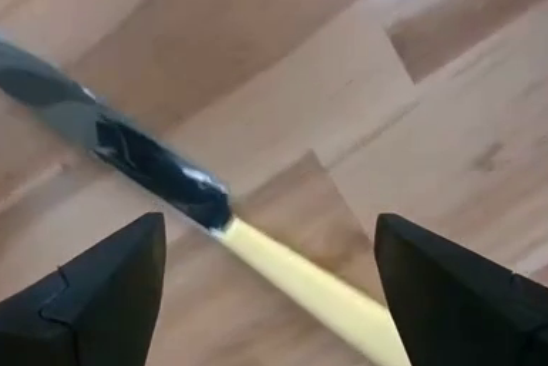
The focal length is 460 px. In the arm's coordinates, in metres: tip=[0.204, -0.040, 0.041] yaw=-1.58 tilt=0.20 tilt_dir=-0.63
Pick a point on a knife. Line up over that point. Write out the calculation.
Knife: pixel (161, 191)
Going straight down, the gripper lands at: (249, 186)
Offset right in the image: about -0.030 m
Offset up in the image: about 0.000 m
Image right, in the arm's axes = (cos(yaw), sin(yaw)) = (cos(-1.58), sin(-1.58)) = (-0.009, -1.000)
Image up, in the arm's axes = (-sin(yaw), cos(yaw)) = (1.000, -0.009)
Move = offset right * image right + offset up * image up = -0.030 * (-0.009, -1.000) + 0.000 * (1.000, -0.009) = (0.000, 0.030) m
Goal = tip + move = (0.204, -0.040) + (0.000, 0.030) = (0.204, -0.010) m
Length of the move = sqrt(0.000^2 + 0.030^2) = 0.030 m
Lined up already (within 0.02 m)? 0.030 >= 0.02, so no
